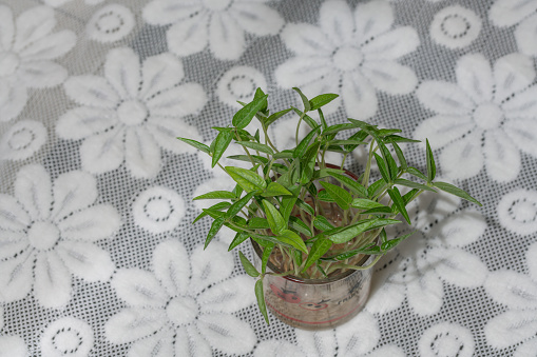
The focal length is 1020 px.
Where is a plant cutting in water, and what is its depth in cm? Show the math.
Pixel: (313, 194)
Edge pixels: (195, 198), (480, 204)
Span in pixels = √((480 - 195)² + (204 - 198)²) = 285 px
Physical span ≈ 16.6 cm
Distance = focal length × physical span / span in pixels = 1020 × 16.6 / 285 = 59.4 cm
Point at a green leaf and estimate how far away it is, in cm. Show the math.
Pixel: (455, 192)
Edge pixels: (433, 182), (481, 204)
Span in pixels = √((481 - 433)² + (204 - 182)²) = 53 px
Physical span ≈ 3.0 cm
Distance = focal length × physical span / span in pixels = 1020 × 3.0 / 53 = 57.7 cm
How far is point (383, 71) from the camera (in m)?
0.770
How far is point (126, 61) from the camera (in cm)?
78.5
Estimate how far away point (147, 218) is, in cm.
72.5
